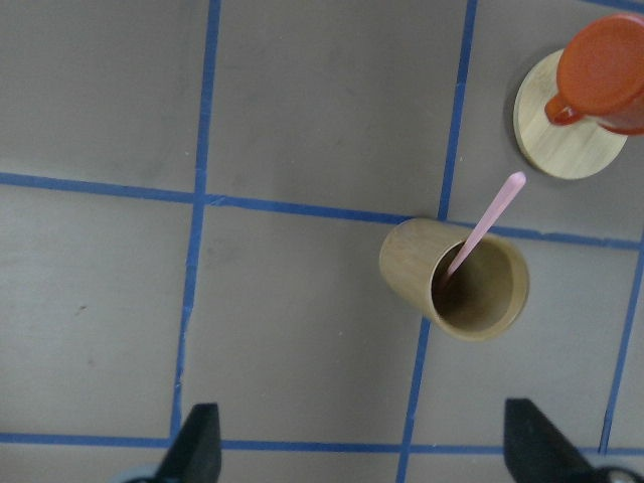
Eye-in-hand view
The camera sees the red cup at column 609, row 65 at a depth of 31 centimetres.
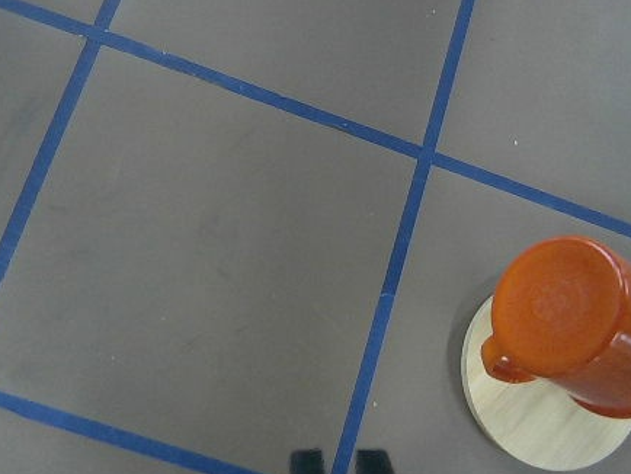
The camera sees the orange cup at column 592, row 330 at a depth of 29 centimetres.
